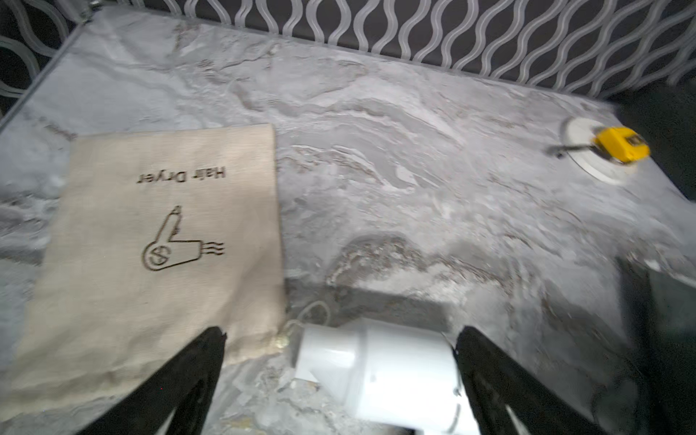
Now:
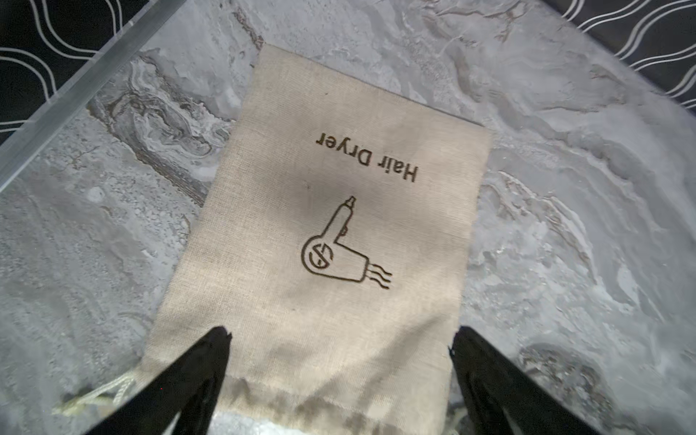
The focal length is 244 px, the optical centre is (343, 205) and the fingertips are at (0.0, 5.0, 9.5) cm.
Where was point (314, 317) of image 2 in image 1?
[166, 300]
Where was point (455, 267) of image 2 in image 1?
[269, 217]
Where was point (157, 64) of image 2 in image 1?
out of view
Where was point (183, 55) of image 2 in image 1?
[5, 169]
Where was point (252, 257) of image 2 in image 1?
[97, 281]
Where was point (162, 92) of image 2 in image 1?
out of view
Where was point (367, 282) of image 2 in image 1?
[204, 257]
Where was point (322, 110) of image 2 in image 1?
[135, 160]
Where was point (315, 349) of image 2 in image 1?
[172, 321]
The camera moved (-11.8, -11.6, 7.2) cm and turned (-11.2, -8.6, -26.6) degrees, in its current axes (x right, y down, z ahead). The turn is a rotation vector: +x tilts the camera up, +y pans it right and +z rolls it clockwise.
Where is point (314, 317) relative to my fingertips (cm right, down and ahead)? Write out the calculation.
Match in image 1: (166, 300)
Lens distortion: small
Without the rotation = (166, 300) rotated by (11.2, 8.6, 26.6) degrees = (209, 174)
Parallax in y = 174 - 317 = -143 px
Pixels from centre = 174 - 205 = -31 px
Depth = (focal length × move down - pixels from centre × move ahead) / parallax = (244 × (-11.6) - (-31) × 7.2) / (-143) = (-2830.4 - (-223.2)) / (-143) = -2607.2 / (-143) = 18.2 cm
Right of the camera ≈ -2.1 cm
Down from the camera ≈ 7.8 cm
Offset = (right, down, depth) - fingertips = (-2.1, 7.8, 18.2) - (0.0, 5.0, 9.5) = (-2.1, 2.8, 8.7) cm
Between the fingers? no
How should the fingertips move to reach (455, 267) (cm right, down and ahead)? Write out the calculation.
Match in image 1: (269, 217)
Lens distortion: small
Without the rotation = (269, 217) rotated by (11.2, 8.6, 26.6) degrees = (319, 145)
Parallax in x = 319 - 455 = -136 px
Pixels from centre = 319 - 343 = -24 px
Depth = (focal length × move right - pixels from centre × move ahead) / parallax = (244 × (-11.8) - (-24) × 7.2) / (-136) = (-2879.2 - (-172.8)) / (-136) = -2706.4 / (-136) = 19.9 cm
Right of the camera ≈ 9.2 cm
Down from the camera ≈ 4.7 cm
Offset = (right, down, depth) - fingertips = (9.2, 4.7, 19.9) - (0.0, 5.0, 9.5) = (9.2, -0.3, 10.4) cm
Between the fingers? no
